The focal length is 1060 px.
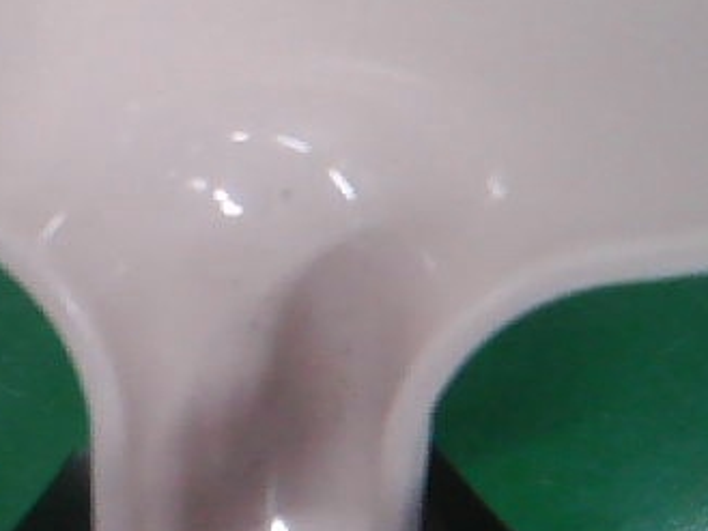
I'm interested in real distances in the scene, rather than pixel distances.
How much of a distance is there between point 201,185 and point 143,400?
0.023 metres

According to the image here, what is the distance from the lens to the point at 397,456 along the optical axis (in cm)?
10.6

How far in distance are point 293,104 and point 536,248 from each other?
31mm

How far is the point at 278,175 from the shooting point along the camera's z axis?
0.367 feet

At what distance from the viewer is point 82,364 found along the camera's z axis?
133 mm

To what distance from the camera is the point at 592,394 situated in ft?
0.591

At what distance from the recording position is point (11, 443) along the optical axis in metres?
0.185

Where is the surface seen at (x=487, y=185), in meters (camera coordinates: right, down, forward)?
(0.014, -0.008, 0.113)

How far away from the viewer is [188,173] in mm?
112

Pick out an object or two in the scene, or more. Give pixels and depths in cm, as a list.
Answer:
- pan (278, 39): 11.5 cm

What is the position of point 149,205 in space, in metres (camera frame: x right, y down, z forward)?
(-0.022, -0.006, 0.111)

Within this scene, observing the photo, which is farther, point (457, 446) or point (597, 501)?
point (597, 501)

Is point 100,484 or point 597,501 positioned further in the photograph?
point 597,501

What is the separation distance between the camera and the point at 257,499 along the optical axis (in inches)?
4.81

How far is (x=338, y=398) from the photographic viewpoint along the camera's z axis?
10.6 centimetres

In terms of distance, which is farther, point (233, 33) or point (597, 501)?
point (597, 501)

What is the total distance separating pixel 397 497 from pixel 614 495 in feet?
0.348
